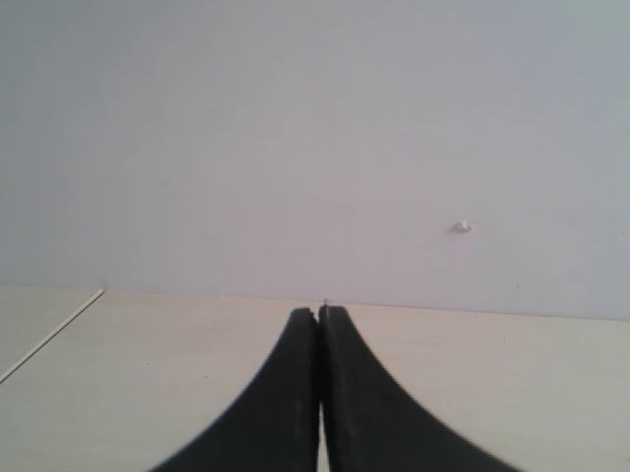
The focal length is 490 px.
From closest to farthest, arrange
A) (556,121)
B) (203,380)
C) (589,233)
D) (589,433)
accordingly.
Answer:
(589,433), (203,380), (556,121), (589,233)

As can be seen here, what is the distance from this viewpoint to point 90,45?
617 millimetres

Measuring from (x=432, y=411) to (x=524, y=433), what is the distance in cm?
8.4

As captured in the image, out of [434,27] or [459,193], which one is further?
[459,193]

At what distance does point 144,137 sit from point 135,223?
13.0 cm

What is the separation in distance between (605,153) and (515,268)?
0.18 m

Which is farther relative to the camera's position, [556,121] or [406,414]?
[556,121]

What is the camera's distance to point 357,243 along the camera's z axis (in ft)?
2.27

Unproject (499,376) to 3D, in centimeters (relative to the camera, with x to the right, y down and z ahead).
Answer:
(20.7, 15.7, 56.4)

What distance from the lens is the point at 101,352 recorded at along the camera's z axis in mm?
599

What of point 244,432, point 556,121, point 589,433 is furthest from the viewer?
point 556,121

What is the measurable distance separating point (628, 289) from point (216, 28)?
25.25 inches

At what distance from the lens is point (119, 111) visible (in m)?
0.65

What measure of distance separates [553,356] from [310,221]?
346 mm

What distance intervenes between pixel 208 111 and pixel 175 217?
0.534ft

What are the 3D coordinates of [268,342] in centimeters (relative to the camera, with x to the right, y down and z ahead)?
(-5.9, 13.4, 62.6)

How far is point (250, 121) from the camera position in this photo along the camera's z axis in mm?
636

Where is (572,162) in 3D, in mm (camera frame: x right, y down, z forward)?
(322, -93, 619)

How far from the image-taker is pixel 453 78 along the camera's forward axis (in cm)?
59.1

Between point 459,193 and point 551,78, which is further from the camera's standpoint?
point 459,193

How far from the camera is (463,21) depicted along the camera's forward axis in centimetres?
56.4

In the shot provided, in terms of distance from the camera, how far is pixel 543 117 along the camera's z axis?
1.969ft

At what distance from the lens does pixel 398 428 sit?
69mm
